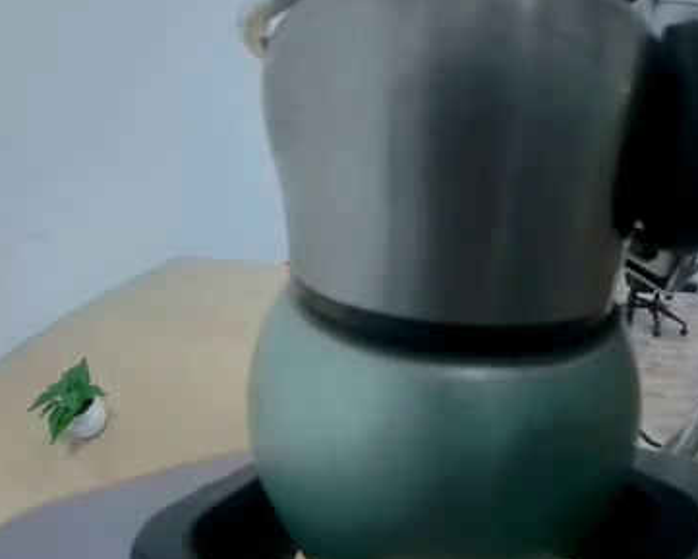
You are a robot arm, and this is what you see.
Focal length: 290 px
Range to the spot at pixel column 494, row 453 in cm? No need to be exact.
6 cm
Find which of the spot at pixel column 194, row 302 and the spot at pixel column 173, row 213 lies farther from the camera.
The spot at pixel column 173, row 213
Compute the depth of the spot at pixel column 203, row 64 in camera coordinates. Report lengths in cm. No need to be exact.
114 cm
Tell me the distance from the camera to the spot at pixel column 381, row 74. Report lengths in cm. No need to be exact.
7 cm
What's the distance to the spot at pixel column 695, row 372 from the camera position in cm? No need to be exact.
117 cm
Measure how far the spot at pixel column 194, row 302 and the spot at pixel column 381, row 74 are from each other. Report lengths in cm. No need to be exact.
84 cm
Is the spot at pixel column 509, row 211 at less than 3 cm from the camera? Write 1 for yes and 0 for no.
0
